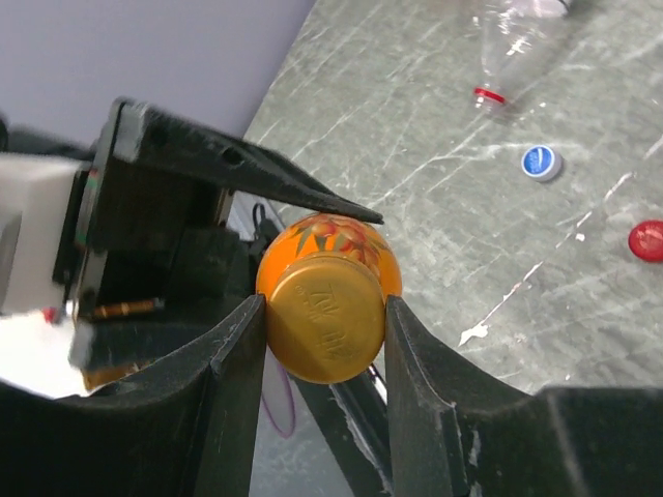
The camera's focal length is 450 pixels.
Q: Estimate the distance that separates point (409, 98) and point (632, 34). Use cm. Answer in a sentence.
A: Measured in 3D, the distance from point (409, 98) to point (632, 34) is 22.3 cm.
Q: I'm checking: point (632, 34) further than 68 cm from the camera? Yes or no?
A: No
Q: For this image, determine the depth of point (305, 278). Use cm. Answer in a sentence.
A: The distance from the camera to point (305, 278) comes out to 13.8 cm.
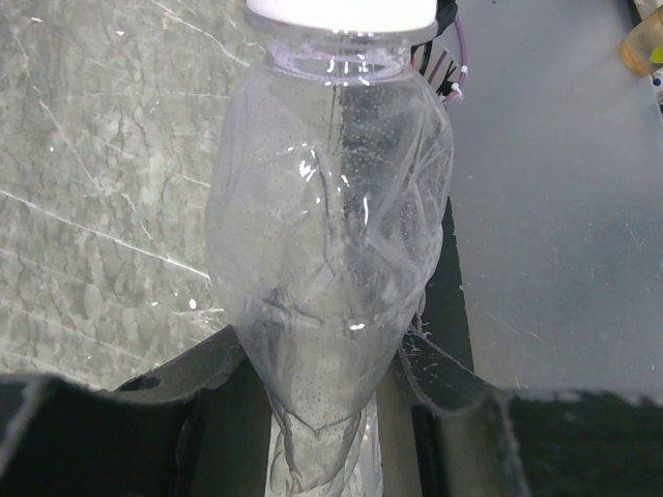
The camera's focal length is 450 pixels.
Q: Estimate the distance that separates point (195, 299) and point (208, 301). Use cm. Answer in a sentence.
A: Measured in 3D, the distance from point (195, 299) to point (208, 301) is 1.1 cm.
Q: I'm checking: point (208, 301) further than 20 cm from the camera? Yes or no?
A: Yes
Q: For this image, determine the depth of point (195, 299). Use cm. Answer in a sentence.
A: The distance from the camera to point (195, 299) comes out to 36.9 cm.
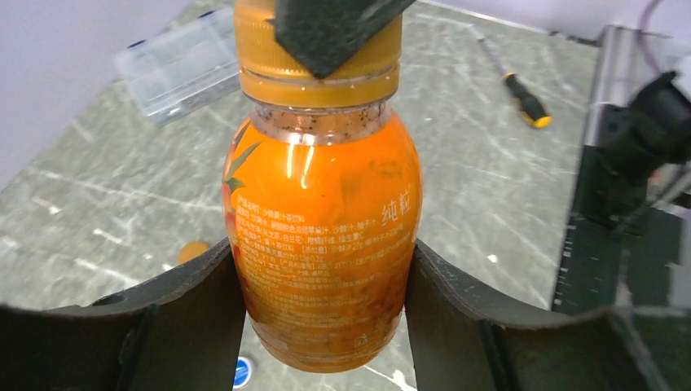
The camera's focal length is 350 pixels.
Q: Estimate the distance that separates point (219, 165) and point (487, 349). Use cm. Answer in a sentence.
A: Measured in 3D, the distance from point (219, 165) to point (487, 349) is 47.8 cm.
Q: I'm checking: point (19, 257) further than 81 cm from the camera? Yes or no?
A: No
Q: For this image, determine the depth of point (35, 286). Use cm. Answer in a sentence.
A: The distance from the camera to point (35, 286) comes out to 41.5 cm.
